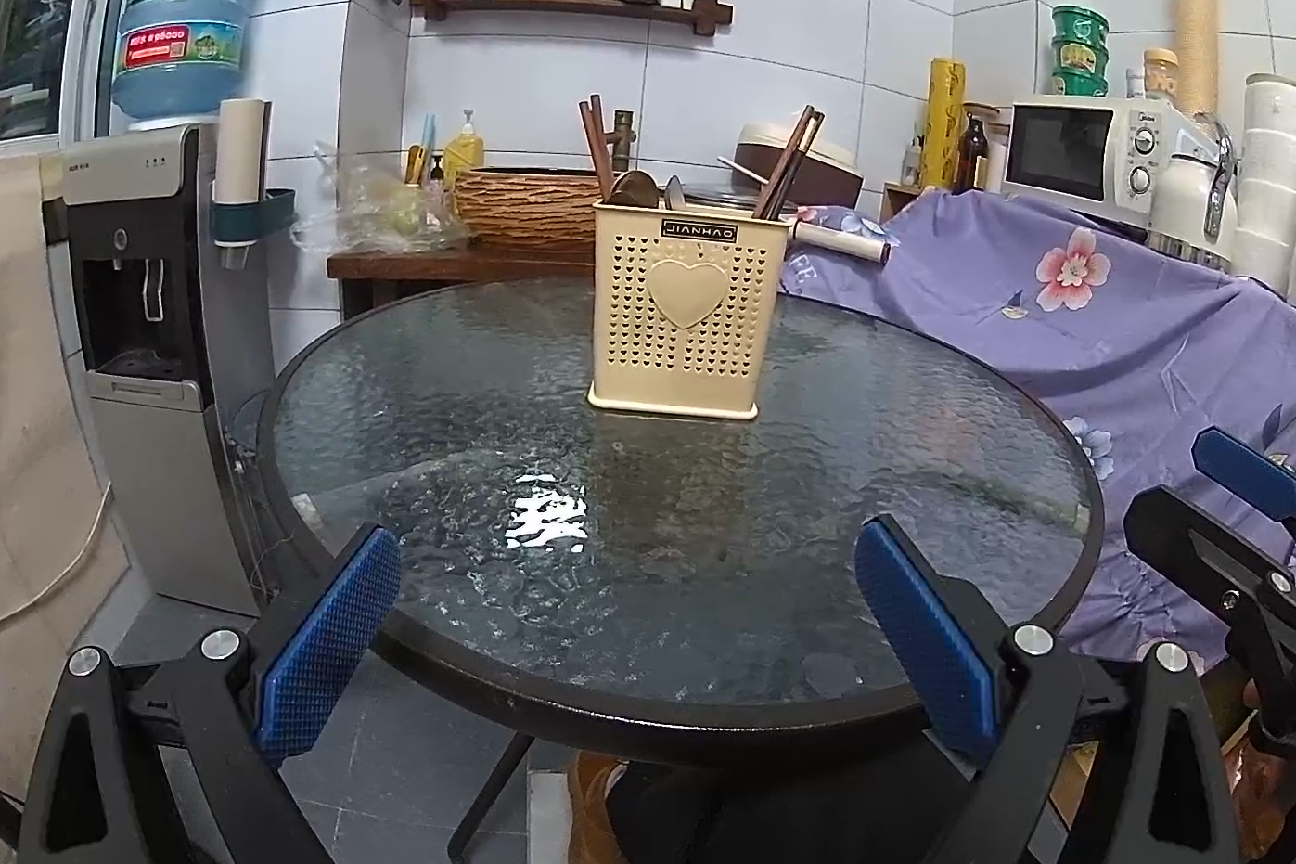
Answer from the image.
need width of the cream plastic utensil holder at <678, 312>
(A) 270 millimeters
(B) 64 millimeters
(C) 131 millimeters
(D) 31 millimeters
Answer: C
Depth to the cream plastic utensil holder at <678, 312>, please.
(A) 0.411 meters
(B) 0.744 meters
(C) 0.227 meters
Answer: A
